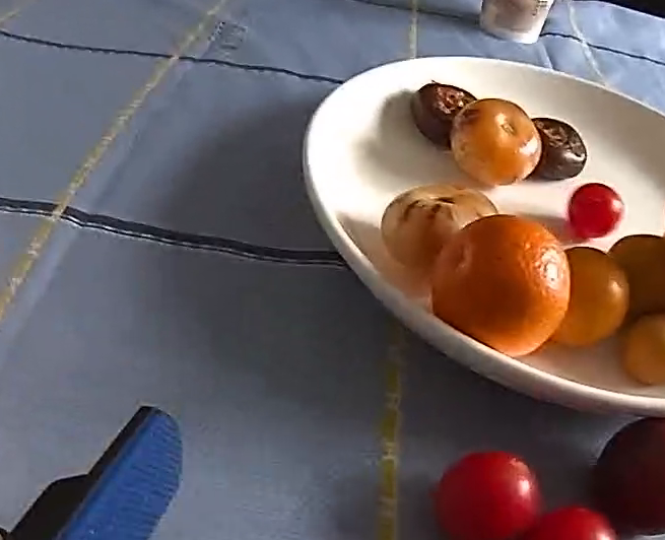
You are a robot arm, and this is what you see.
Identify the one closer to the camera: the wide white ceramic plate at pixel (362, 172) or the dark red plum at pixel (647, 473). The dark red plum
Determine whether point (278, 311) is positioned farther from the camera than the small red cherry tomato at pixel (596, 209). Nope
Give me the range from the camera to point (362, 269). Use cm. Roughly 21.0 cm
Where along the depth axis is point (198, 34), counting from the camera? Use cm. Roughly 42.4 cm
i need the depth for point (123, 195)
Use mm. Roughly 285 mm
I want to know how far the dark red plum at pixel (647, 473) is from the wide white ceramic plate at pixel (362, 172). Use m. Roughly 0.186 m
